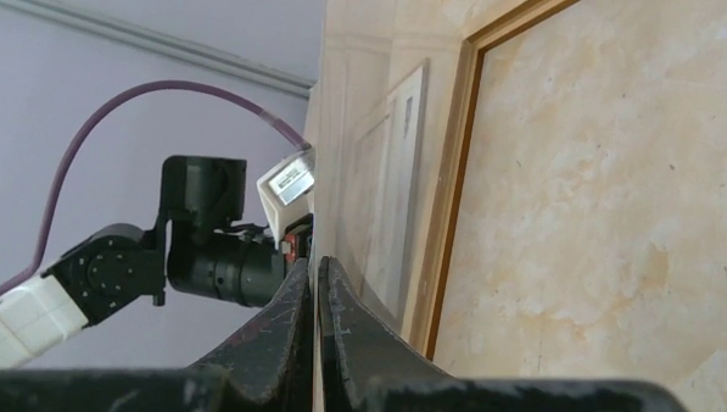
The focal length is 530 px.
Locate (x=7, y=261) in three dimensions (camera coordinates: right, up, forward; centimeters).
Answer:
(-53.4, -8.3, 75.6)

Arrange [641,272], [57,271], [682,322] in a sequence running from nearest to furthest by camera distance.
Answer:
[682,322] < [641,272] < [57,271]

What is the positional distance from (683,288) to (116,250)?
364 mm

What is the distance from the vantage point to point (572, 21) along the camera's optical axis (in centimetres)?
33.7

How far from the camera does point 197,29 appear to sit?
34.52 inches

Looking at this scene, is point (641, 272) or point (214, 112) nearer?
point (641, 272)

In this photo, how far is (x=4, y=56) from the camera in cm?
81.3

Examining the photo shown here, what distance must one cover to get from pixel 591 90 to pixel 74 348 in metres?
0.780

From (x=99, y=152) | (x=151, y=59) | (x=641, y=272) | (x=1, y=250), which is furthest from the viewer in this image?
(x=151, y=59)

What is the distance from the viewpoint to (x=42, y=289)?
38.3cm

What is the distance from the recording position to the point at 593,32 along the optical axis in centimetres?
31.6

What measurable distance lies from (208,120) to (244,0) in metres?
0.230

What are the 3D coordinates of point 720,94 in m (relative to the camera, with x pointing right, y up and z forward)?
(0.155, 0.049, 0.235)

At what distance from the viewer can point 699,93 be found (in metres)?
0.244

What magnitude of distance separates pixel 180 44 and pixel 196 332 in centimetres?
49.7

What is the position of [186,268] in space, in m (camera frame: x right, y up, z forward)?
(-0.147, -0.052, 0.430)

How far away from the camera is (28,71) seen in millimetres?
823

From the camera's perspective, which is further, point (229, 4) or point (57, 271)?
point (229, 4)

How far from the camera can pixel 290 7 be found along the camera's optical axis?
796 millimetres

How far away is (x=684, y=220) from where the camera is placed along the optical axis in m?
0.237

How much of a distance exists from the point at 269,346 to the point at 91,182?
0.859 m

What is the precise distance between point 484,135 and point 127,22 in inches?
29.07

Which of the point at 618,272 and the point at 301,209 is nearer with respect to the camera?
the point at 618,272
